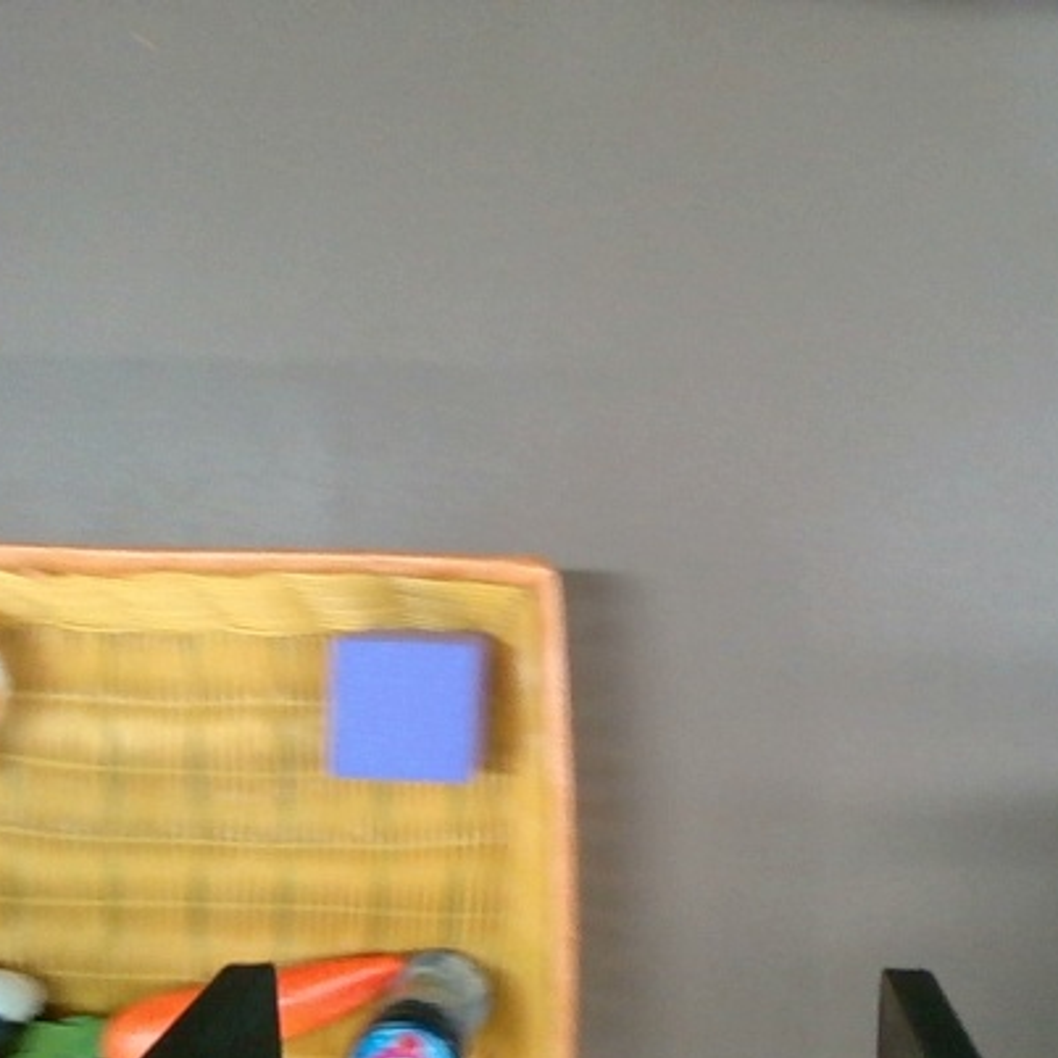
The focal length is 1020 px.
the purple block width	6.6 cm
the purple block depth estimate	43.4 cm
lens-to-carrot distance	48.1 cm
